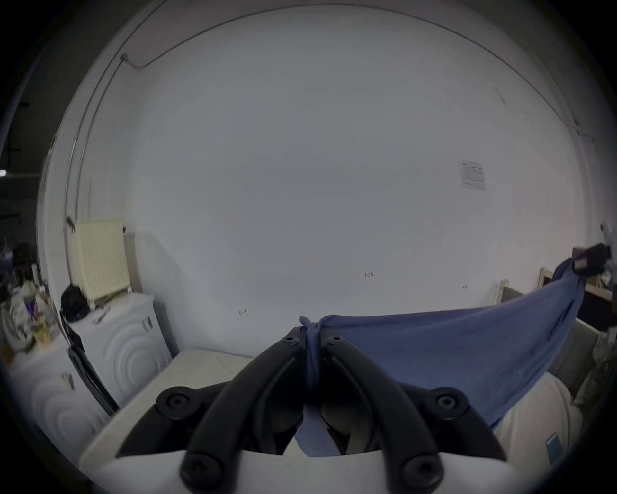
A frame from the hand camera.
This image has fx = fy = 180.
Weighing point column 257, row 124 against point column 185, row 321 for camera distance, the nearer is point column 257, row 124.
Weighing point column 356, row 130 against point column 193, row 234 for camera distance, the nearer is point column 356, row 130.
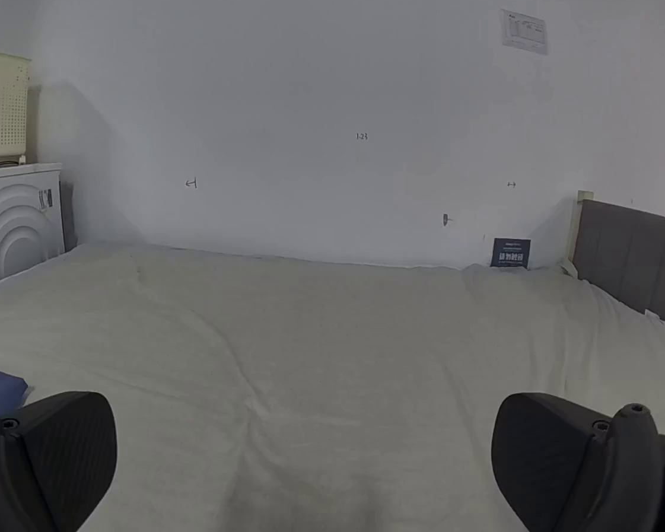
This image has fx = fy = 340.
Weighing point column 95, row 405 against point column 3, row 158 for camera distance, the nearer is point column 95, row 405.
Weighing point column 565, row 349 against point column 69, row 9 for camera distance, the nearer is point column 565, row 349.
